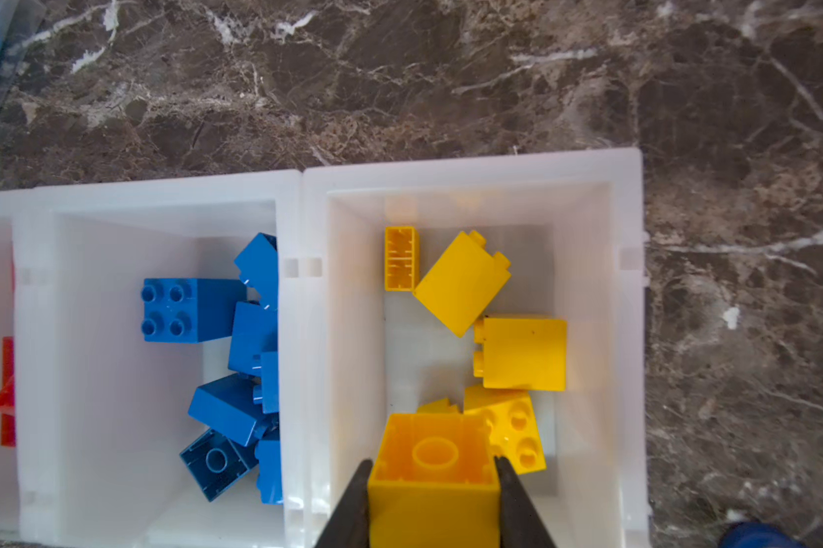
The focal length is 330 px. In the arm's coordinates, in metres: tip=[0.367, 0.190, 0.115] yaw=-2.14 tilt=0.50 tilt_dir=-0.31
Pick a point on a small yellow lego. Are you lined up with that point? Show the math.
Small yellow lego: at (520, 360)
Going straight down, the gripper lands at: (427, 477)
Offset right in the image ≈ 0.034 m
Offset up in the image ≈ 0.018 m
Image right, in the arm's axes = (cos(yaw), sin(yaw)) = (cos(-2.14), sin(-2.14)) = (-0.539, -0.842)
Image up, in the arm's axes = (-sin(yaw), cos(yaw)) = (0.842, -0.539)
Move = offset right * image right + offset up * image up = 0.034 * (-0.539, -0.842) + 0.018 * (0.842, -0.539) = (-0.003, -0.038) m
New position = tip + move = (0.367, 0.190) + (-0.003, -0.038) = (0.364, 0.152) m
Length of the move = sqrt((-0.003)^2 + (-0.038)^2) = 0.038 m
Lined up (within 0.02 m)? 0.038 >= 0.02, so no
